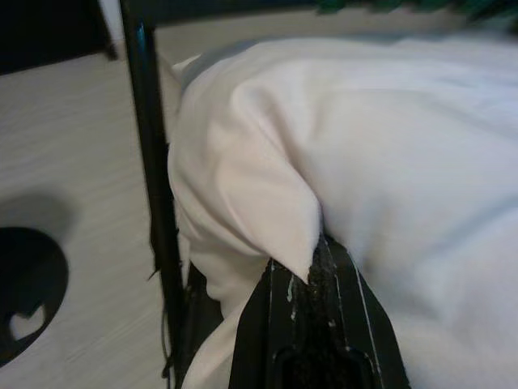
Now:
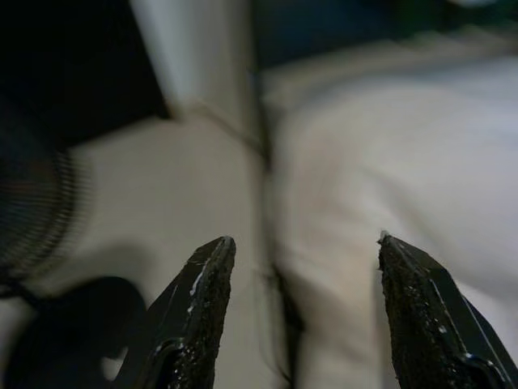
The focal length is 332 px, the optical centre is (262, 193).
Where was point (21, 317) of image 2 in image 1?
out of view
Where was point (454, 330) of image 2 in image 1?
on the gripper
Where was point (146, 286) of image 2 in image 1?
[70, 240]
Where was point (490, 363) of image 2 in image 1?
on the gripper
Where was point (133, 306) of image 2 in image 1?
[54, 260]
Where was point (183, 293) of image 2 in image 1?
on the gripper
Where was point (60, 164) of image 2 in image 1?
out of view
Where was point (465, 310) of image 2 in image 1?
on the gripper
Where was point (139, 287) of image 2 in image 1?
[62, 240]
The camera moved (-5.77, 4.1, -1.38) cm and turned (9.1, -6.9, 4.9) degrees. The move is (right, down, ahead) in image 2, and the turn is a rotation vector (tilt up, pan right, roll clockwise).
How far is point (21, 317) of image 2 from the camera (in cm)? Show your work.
Match in image 1: out of view, so can't triangulate
Depth by eye: about 79.9 cm
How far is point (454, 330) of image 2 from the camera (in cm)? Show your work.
Match in image 1: it moves with the camera, so can't triangulate
Depth by eye: about 7.0 cm
